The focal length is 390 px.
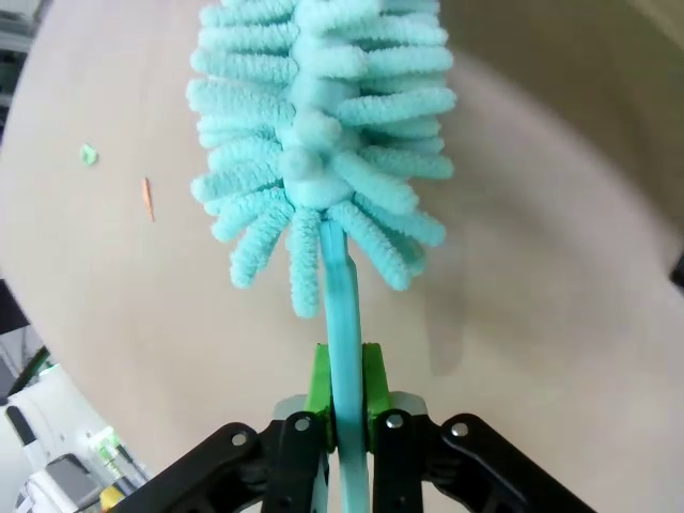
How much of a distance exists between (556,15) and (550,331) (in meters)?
0.172

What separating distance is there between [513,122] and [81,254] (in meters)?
0.350

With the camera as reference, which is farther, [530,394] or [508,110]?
[530,394]

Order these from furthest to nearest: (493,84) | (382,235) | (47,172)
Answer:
(47,172)
(493,84)
(382,235)

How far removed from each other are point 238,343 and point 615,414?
248 mm

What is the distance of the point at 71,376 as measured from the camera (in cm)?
34.4

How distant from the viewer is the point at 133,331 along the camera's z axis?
0.288 metres

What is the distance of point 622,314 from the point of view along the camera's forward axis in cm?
17.1

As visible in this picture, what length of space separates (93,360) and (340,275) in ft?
1.108

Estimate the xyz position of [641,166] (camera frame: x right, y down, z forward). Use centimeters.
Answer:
(15.7, -5.1, 15.4)

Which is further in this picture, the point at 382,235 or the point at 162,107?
the point at 162,107

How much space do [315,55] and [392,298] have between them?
0.149 m

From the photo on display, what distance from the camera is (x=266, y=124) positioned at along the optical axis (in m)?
0.093

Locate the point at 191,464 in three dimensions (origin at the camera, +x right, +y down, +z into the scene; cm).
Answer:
(-3.7, 5.0, 8.2)

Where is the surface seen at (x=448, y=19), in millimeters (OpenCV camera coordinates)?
(57, -131, 173)

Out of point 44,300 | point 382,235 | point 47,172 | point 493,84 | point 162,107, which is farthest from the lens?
point 44,300

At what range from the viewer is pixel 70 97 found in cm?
27.2

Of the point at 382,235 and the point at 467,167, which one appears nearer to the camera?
the point at 382,235

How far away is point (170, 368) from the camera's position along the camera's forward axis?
280mm

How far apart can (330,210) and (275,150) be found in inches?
0.85

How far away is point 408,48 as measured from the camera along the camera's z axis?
87 mm

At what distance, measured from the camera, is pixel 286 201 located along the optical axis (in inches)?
3.97

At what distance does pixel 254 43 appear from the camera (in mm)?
89
